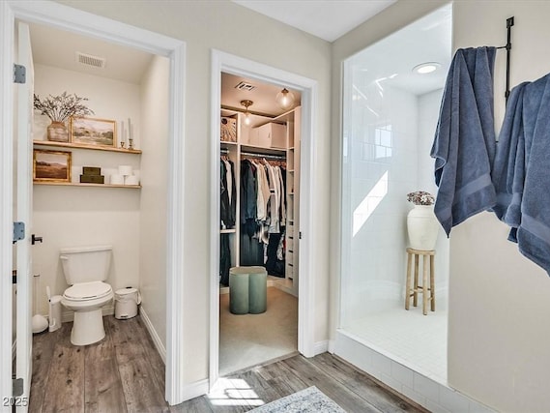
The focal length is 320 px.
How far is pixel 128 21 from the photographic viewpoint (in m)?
1.74

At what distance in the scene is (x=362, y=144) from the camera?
2.66 m

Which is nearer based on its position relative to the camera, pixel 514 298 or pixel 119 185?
pixel 514 298

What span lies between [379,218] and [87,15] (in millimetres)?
2541

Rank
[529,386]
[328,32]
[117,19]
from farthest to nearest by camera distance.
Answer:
1. [328,32]
2. [117,19]
3. [529,386]

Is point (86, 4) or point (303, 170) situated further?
point (303, 170)

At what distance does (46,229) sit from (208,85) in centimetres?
229

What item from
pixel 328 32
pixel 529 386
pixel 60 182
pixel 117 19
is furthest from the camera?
pixel 60 182

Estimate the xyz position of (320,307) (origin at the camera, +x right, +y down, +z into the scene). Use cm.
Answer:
(36, 80, 255)

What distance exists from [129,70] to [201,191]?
76.8 inches

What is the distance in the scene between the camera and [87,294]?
2.64m

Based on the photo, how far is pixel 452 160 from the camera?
1.48 metres

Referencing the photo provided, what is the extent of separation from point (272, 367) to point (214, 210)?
4.08ft

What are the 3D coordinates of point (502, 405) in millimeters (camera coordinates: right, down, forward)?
(1099, 963, 1521)

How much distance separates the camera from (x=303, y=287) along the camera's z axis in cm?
251

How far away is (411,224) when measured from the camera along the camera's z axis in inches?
119

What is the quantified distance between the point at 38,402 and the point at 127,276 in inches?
63.3

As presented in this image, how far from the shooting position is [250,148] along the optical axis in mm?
4266

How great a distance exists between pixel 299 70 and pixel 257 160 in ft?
6.32

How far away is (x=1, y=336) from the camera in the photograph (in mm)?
1472

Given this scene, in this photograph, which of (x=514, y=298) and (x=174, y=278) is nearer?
(x=514, y=298)

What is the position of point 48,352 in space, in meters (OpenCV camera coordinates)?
(-1.77, 1.14, 2.55)

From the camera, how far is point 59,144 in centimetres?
301
